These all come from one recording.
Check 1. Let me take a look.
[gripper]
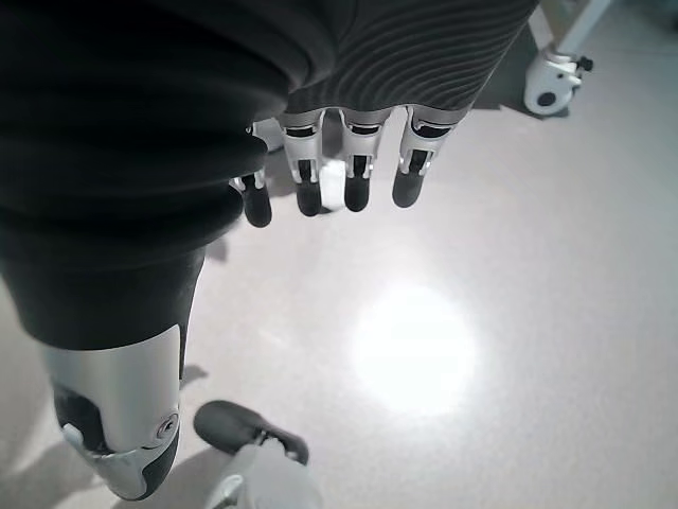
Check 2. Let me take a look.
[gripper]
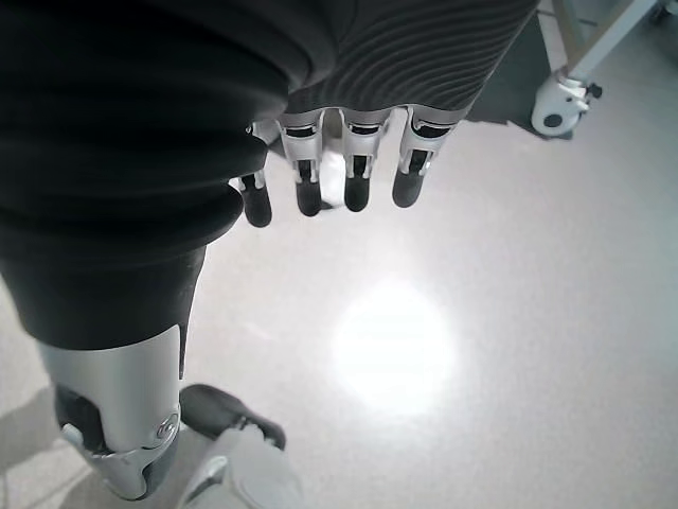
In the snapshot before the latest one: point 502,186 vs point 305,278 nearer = point 305,278
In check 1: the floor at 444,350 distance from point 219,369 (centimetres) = 38.6
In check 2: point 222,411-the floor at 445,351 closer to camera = point 222,411
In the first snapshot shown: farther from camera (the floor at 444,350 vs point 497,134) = point 497,134
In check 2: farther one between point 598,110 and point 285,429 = point 598,110
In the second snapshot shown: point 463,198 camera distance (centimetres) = 71.1
